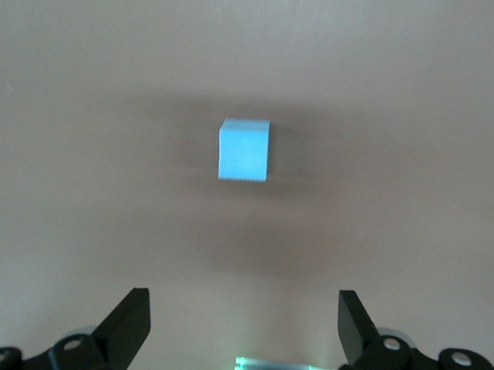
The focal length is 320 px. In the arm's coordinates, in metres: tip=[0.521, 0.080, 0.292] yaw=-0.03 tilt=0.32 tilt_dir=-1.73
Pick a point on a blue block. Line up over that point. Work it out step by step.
Blue block: at (243, 138)
Spot straight below the gripper: (264, 149)
Offset right in the picture: about -0.024 m
Offset up in the picture: about 0.013 m
Picture right, in the arm's axes = (cos(yaw), sin(yaw)) = (cos(-0.03), sin(-0.03)) = (1.000, -0.030)
Picture up, in the arm's axes = (-sin(yaw), cos(yaw)) = (0.030, 1.000)
Move = offset right * picture right + offset up * picture up = -0.024 * (1.000, -0.030) + 0.013 * (0.030, 1.000) = (-0.024, 0.014) m
Goal = tip + move = (0.521, 0.080) + (-0.024, 0.014) = (0.497, 0.094) m
Length of the move = sqrt((-0.024)^2 + 0.014^2) = 0.028 m
Lined up already (within 0.02 m)? 0.028 >= 0.02, so no
